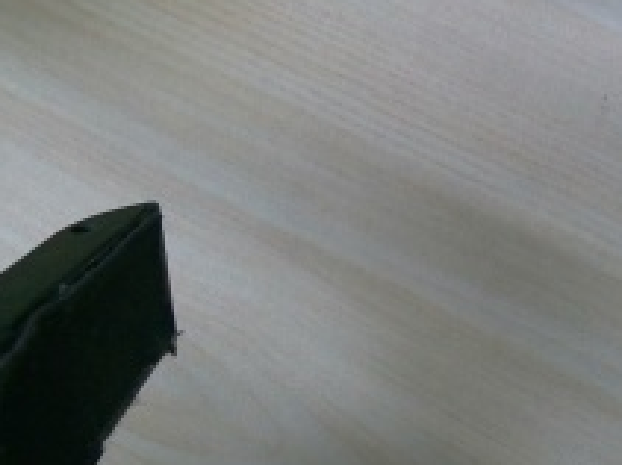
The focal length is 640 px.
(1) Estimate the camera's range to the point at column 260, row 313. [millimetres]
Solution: 163
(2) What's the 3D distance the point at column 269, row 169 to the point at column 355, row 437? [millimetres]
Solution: 68
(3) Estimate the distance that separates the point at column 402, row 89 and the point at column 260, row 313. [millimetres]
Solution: 65
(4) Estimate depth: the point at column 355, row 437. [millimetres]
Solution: 158
